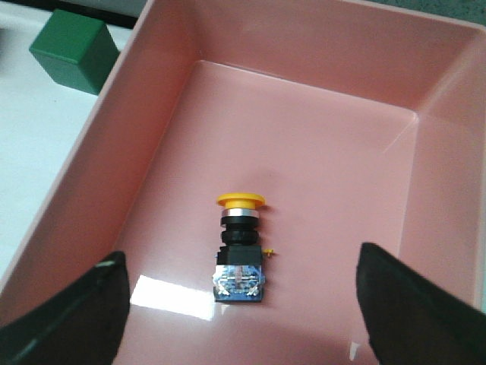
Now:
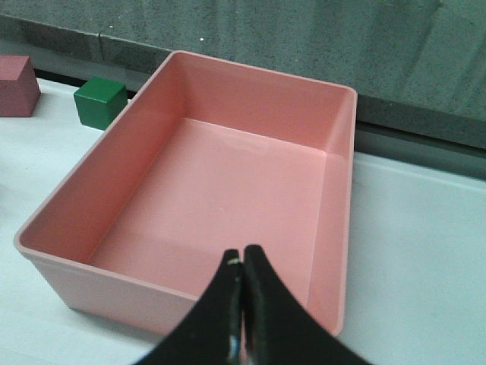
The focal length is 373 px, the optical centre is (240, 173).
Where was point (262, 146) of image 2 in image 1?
[318, 107]
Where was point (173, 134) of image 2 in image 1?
[185, 95]
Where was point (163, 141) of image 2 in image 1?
[171, 112]
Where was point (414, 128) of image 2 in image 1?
out of view
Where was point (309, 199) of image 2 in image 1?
[388, 206]
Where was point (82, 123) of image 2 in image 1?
[55, 81]
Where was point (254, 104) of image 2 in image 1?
[308, 46]
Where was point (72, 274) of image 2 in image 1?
out of view
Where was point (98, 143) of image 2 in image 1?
[51, 206]
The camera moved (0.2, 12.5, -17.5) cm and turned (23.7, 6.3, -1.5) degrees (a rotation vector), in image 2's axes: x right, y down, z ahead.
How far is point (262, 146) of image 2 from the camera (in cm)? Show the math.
Match in image 1: (318, 107)
Lens distortion: small
Without the rotation = (318, 107) rotated by (-23.7, -6.3, 1.5) degrees = (276, 265)
Parallax in y = 265 - 146 = 119 px
Pixels from centre = 265 - 173 = 92 px
Depth = (focal length * move down - pixels from centre * move ahead) / parallax = (373 * 12.5 - 92 * (-17.5)) / 119 = (4662.5 - (-1610)) / 119 = 6272.5 / 119 = 52.7 cm
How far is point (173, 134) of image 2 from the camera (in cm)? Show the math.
Match in image 1: (185, 95)
Lens distortion: small
Without the rotation = (185, 95) rotated by (-23.7, -6.3, 1.5) degrees = (142, 250)
Parallax in y = 250 - 134 = 116 px
Pixels from centre = 250 - 173 = 77 px
Depth = (focal length * move down - pixels from centre * move ahead) / parallax = (373 * 12.5 - 77 * (-17.5)) / 116 = (4662.5 - (-1347.5)) / 116 = 6010 / 116 = 51.8 cm
